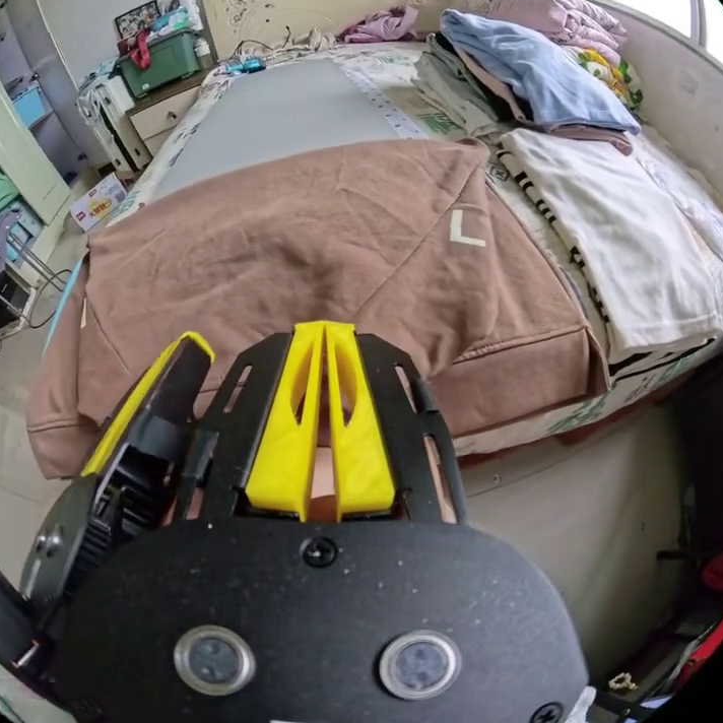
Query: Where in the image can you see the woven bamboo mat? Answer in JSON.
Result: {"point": null}
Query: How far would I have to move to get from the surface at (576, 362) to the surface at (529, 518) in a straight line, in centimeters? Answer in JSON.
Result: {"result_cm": 65.4}
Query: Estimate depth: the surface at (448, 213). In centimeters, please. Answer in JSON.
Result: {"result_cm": 28.5}
